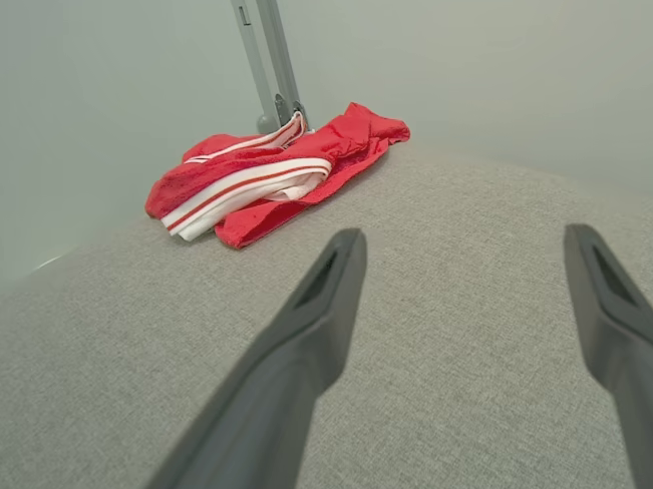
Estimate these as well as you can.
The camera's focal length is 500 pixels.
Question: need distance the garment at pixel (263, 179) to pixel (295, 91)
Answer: 777 mm

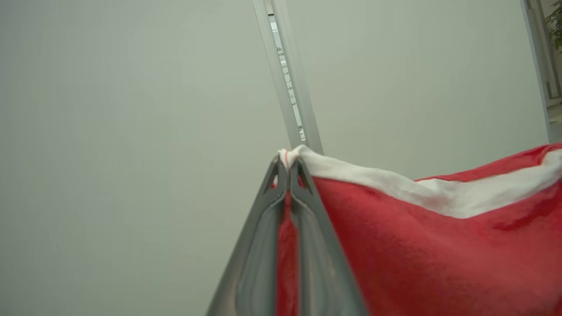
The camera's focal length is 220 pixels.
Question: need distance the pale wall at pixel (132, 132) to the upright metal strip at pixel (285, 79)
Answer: 389 mm

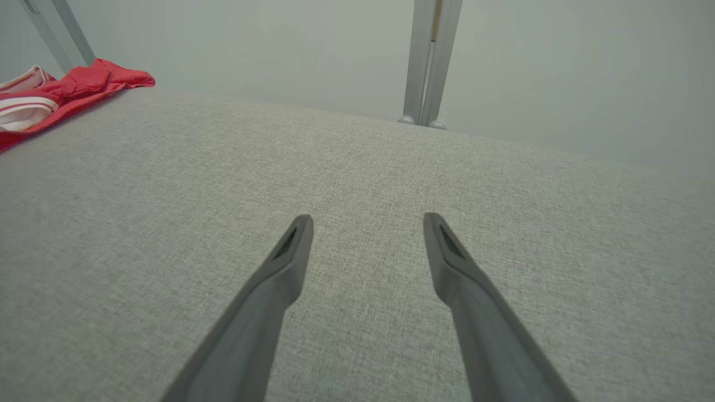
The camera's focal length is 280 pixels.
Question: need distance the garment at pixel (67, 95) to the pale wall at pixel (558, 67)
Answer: 715 mm

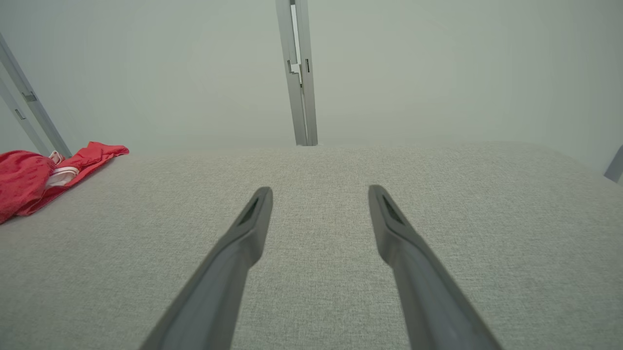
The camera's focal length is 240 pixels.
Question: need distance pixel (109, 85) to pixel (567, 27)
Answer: 1343 mm

